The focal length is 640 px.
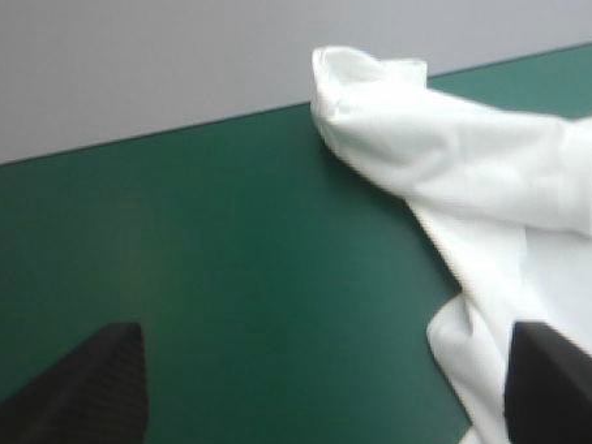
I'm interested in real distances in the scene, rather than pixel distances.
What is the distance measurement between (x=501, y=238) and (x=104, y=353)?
1.175ft

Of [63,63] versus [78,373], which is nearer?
[78,373]

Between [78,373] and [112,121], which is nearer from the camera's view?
[78,373]

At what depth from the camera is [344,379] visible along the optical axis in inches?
16.17

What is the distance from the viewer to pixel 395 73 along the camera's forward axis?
0.482m

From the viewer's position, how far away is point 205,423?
419mm

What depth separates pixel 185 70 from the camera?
54.3 cm

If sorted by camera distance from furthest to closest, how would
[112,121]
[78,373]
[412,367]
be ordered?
[112,121] → [412,367] → [78,373]

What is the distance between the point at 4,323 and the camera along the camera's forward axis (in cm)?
47.7

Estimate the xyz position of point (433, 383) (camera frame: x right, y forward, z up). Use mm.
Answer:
(85, 398, -99)

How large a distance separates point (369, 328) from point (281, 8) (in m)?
0.290

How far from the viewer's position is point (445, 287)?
1.380 ft

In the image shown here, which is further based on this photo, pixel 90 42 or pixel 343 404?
pixel 90 42

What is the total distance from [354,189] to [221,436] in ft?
0.616

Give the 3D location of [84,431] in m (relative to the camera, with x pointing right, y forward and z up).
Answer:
(-0.030, 0.095, -0.030)

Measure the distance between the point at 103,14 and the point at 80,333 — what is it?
29.4 centimetres

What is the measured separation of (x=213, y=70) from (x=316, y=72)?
108 millimetres

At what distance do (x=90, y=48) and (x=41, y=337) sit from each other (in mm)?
258

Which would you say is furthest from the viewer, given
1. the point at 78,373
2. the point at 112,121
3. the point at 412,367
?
the point at 112,121

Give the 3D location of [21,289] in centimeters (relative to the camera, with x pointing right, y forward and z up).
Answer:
(-20.0, 48.6, -4.9)

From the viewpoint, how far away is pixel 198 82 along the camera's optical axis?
53.5 centimetres

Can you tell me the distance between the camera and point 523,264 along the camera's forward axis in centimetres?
41.4

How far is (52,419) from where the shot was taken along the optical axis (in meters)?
0.086
